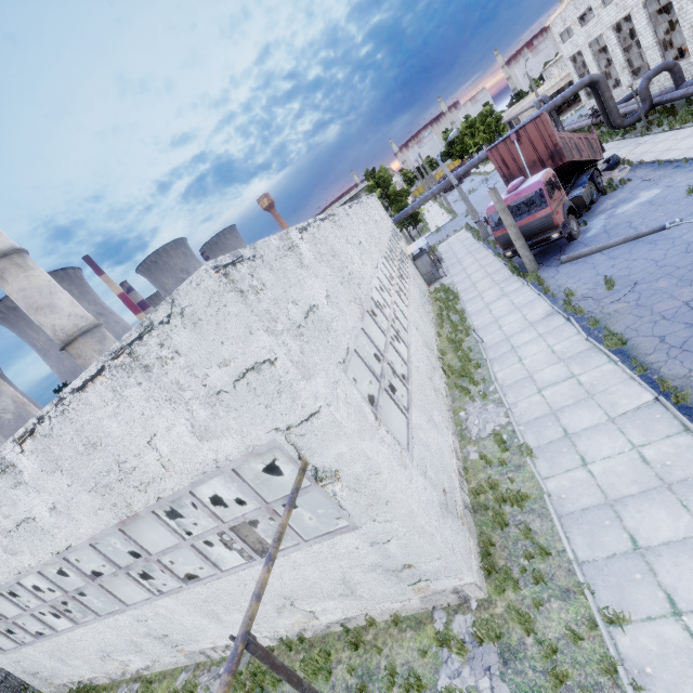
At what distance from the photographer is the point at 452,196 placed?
6319cm

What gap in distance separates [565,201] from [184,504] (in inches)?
879

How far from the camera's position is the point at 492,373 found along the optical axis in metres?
12.4

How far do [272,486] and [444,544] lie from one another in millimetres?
9772

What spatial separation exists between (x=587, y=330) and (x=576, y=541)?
7.19 metres

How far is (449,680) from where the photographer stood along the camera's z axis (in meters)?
6.12

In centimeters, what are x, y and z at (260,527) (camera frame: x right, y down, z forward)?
(-184, 388, 741)

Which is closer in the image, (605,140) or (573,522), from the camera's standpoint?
(573,522)

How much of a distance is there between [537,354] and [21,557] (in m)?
16.3

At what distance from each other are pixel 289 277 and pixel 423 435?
4.97m

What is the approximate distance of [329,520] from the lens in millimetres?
11562

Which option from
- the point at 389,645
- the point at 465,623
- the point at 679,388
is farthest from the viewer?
the point at 679,388

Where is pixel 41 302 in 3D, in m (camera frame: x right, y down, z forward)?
(-19.27, -2.77, 21.91)

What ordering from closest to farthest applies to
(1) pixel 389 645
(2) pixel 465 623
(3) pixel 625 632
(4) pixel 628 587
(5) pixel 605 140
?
(3) pixel 625 632, (4) pixel 628 587, (2) pixel 465 623, (1) pixel 389 645, (5) pixel 605 140

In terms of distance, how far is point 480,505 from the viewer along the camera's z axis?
8.62 m

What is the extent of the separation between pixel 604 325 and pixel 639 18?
3380 centimetres

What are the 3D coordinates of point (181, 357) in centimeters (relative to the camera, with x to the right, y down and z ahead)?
(-263, 18, 551)

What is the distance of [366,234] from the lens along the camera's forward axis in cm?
1591

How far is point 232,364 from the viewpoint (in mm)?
5410

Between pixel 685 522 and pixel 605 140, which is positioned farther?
pixel 605 140

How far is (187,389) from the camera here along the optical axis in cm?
577

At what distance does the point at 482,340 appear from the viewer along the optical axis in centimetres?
1477

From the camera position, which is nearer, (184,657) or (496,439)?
(496,439)
